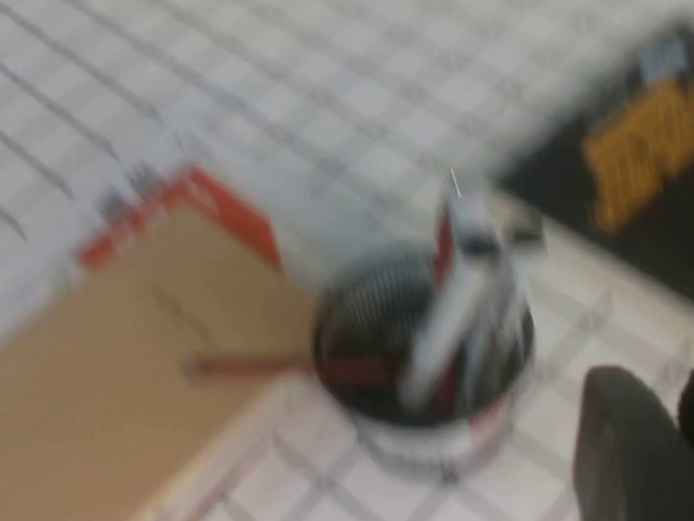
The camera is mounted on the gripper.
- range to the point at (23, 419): 402 mm
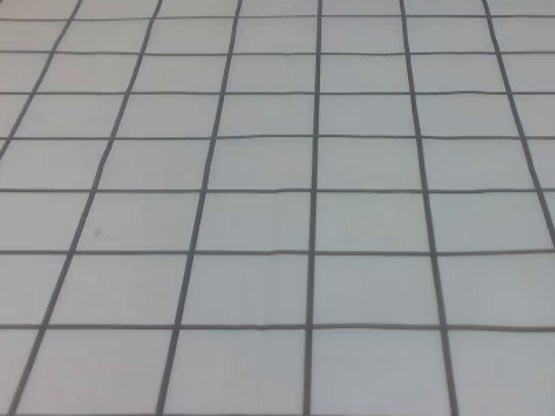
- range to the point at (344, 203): 358 mm
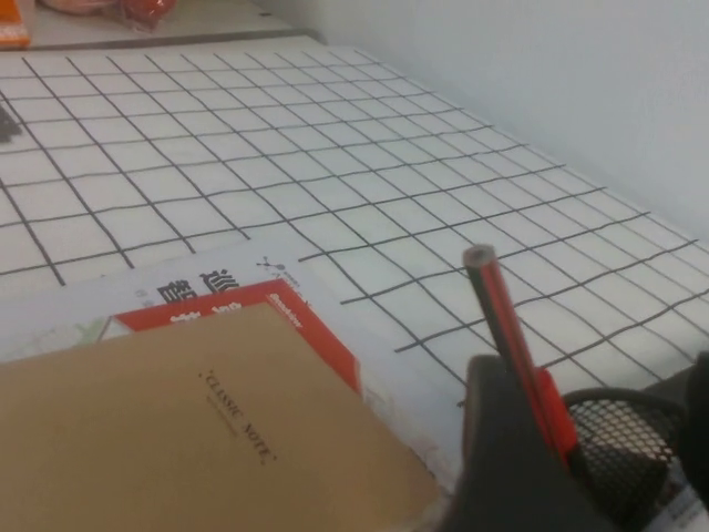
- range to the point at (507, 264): 481 mm
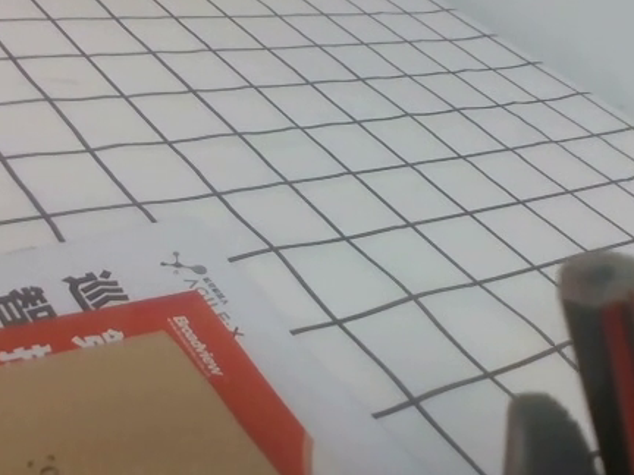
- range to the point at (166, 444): 234 mm
